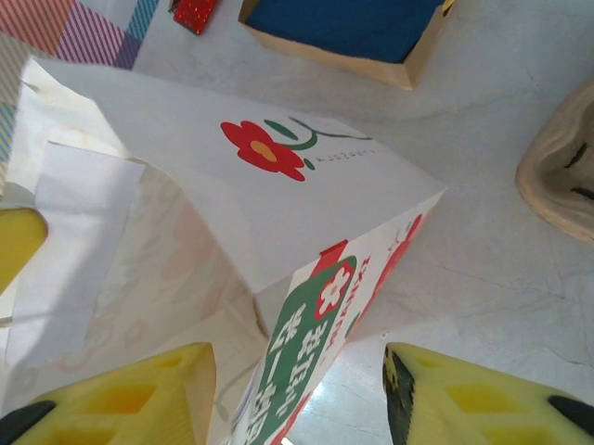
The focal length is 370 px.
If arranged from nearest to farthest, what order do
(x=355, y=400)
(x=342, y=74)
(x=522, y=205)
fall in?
(x=522, y=205) → (x=355, y=400) → (x=342, y=74)

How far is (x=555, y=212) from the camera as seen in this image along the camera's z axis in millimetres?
251

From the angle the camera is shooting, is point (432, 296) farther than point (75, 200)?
Yes

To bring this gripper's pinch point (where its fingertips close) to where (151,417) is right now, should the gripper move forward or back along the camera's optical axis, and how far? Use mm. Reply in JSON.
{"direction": "back", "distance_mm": 34}

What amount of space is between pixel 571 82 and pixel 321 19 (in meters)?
0.24

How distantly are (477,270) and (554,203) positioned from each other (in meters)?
0.11

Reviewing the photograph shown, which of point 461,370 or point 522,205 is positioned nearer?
point 461,370

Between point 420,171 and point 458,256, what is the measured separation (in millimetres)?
90

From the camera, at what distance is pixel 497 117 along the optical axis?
0.34 m

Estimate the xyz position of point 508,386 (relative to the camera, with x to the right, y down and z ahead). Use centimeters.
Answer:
(4.0, 3.0, 6.7)

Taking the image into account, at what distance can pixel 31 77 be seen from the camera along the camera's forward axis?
0.12m

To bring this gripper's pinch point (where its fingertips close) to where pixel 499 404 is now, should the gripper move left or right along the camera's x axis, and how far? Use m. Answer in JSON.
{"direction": "right", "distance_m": 0.037}

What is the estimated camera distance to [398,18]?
35.3 cm

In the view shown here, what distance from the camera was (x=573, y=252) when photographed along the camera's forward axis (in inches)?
12.18

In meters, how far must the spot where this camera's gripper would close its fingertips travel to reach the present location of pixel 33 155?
0.13

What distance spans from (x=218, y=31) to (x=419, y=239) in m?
0.38

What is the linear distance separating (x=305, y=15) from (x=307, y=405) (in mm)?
432

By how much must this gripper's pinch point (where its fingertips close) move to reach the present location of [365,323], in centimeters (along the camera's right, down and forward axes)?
(7.5, 6.9, 29.0)

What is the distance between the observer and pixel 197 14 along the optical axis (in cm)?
48.4

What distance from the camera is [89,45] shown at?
56.5 centimetres

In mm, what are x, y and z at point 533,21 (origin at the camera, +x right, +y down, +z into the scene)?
(222, -187, 334)

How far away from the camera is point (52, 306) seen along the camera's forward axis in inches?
6.77

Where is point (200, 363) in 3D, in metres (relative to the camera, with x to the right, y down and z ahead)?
(-0.021, 0.032, 0.082)

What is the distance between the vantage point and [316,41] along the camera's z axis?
1.276 feet

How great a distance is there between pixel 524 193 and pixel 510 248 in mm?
80

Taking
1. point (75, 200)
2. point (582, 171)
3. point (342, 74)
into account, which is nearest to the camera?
point (75, 200)
